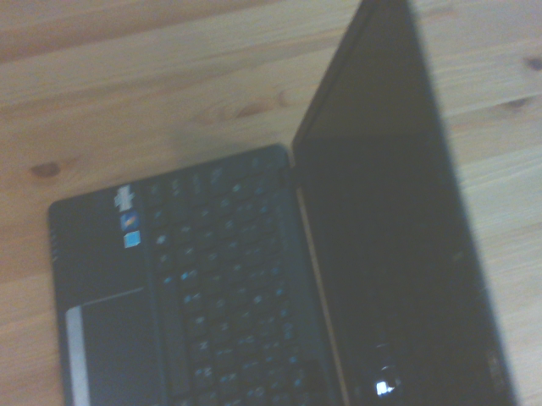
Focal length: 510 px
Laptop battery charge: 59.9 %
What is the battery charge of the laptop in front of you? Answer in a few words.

59.9 %

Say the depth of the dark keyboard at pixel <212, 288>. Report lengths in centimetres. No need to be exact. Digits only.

40

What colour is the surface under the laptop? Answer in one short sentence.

The surface is a light brown wood colour.

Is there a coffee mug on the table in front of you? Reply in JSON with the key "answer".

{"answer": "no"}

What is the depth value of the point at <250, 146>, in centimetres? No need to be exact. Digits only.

45

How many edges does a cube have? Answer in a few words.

12 edges

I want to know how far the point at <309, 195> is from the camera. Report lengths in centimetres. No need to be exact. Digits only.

42

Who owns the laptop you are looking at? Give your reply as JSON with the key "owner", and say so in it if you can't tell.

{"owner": "can't tell from the photo"}

